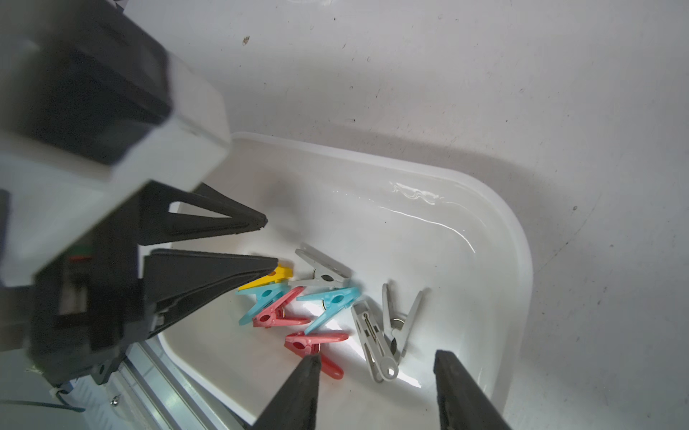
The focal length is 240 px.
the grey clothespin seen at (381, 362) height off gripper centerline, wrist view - 80 millimetres down
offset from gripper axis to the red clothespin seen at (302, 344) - 50 millimetres to the left / 89 millimetres down
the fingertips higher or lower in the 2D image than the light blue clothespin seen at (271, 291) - lower
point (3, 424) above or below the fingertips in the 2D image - below
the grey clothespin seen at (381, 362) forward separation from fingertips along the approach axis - 56 millimetres
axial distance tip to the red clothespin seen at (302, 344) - 76 millimetres
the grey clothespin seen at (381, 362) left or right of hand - right
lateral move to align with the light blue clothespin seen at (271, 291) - 82 millimetres to the left
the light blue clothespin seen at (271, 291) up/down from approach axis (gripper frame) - 64 millimetres down
